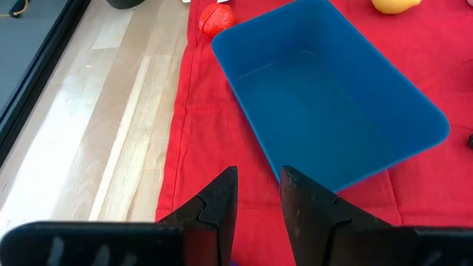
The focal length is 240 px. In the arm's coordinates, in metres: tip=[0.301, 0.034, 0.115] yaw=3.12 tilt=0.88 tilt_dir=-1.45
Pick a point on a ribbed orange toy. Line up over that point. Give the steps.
Ribbed orange toy: at (217, 15)
Spot straight below the gripper: (272, 221)
Offset right in the image: about -0.050 m
Offset up in the image: about 0.241 m
Image right, in the arm's axes = (cos(yaw), sin(yaw)) = (cos(3.12), sin(3.12)) = (-1.000, 0.022)
Image up, in the arm's axes = (-sin(yaw), cos(yaw)) = (-0.022, -1.000)
Move = offset right * image right + offset up * image up = -0.050 * (-1.000, 0.022) + 0.241 * (-0.022, -1.000) = (0.045, -0.242) m
Goal = tip + move = (0.301, 0.034) + (0.045, -0.242) = (0.346, -0.208) m
Distance to move = sqrt(0.045^2 + (-0.242)^2) = 0.246 m
Already lined up (within 0.02 m)? 0.246 >= 0.02, so no
